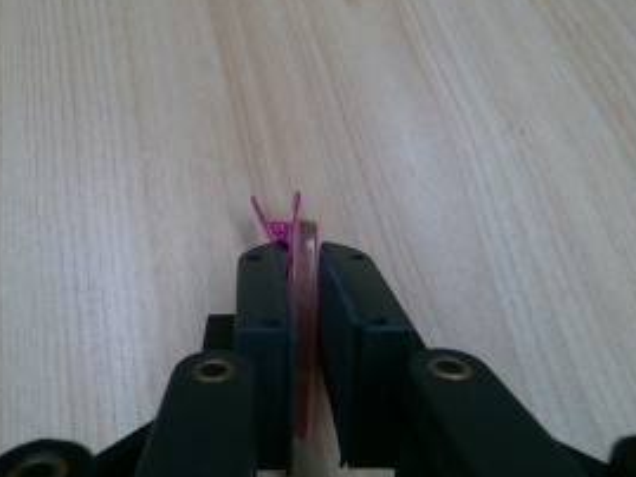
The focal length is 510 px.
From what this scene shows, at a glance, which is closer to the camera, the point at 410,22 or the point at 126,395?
the point at 126,395

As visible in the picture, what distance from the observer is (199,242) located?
12.0 cm

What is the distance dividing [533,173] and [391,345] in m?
0.080

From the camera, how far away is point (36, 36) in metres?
0.142

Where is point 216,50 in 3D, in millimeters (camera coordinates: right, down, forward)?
(-29, -53, 145)

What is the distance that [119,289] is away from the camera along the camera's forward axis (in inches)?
4.46

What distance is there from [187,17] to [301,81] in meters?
0.041

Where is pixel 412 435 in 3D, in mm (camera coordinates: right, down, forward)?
(13, 27, 71)

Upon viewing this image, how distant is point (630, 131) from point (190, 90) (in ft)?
0.378

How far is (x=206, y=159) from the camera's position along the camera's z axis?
12.9 cm

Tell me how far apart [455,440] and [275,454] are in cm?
2.9

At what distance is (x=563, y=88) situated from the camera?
0.483 ft

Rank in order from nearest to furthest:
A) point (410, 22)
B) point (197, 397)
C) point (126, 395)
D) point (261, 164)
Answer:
point (197, 397) → point (126, 395) → point (261, 164) → point (410, 22)

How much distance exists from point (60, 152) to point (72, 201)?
0.051 ft

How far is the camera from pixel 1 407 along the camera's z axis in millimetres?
100

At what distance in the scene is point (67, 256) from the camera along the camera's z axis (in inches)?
4.54

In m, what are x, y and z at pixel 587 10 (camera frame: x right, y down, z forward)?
(0.077, -0.066, 0.161)

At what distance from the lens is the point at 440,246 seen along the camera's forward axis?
0.125 metres

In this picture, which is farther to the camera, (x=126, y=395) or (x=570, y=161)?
(x=570, y=161)

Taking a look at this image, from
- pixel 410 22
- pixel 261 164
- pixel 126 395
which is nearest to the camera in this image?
pixel 126 395

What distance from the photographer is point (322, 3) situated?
15.5cm

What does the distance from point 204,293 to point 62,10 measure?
0.330ft

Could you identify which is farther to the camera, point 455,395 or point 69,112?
point 69,112
